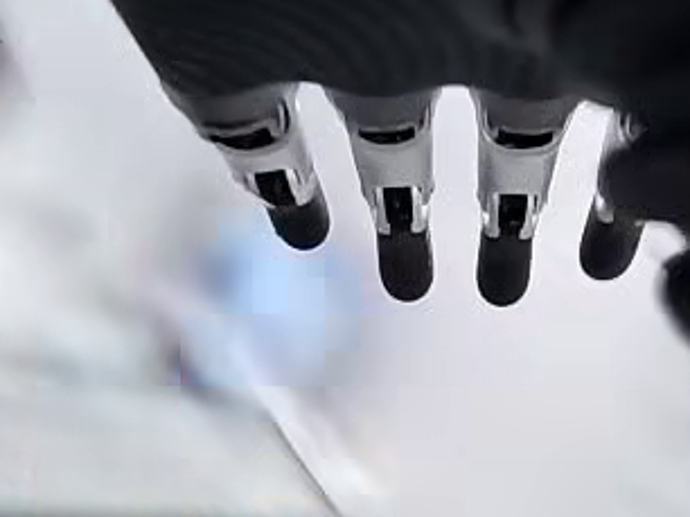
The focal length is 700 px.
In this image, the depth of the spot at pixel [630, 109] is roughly 2.5 inches.
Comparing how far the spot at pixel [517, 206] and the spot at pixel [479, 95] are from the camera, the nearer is the spot at pixel [479, 95].
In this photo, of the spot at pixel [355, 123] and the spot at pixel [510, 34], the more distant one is the spot at pixel [355, 123].
